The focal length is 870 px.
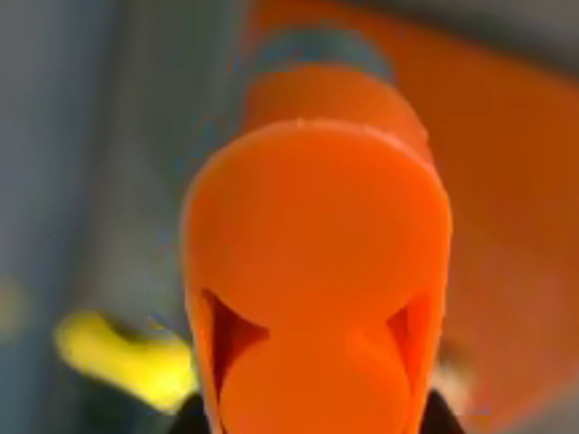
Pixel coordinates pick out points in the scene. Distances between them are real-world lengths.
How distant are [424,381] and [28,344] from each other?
0.137m

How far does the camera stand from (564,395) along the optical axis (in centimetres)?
17.3

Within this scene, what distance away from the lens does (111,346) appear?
0.174m

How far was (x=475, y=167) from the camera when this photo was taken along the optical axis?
14.7 cm

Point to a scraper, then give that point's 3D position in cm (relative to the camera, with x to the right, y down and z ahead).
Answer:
[561, 218], at (4.7, 0.0, 14.9)

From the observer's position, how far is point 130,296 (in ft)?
0.583

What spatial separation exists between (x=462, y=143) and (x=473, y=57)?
1.5 centimetres

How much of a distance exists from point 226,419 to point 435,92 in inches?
3.42

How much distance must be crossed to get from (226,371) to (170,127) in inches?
3.78

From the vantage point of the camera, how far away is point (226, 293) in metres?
0.063

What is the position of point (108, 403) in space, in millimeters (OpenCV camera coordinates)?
(-37, 37, 183)

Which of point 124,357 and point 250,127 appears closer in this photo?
point 250,127

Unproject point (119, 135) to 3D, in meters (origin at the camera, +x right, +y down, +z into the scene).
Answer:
(-0.031, -0.015, 0.161)

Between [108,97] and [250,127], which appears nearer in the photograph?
[250,127]

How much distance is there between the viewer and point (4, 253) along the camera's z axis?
178 mm

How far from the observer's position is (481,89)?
14.2cm

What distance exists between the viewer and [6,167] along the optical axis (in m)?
0.169
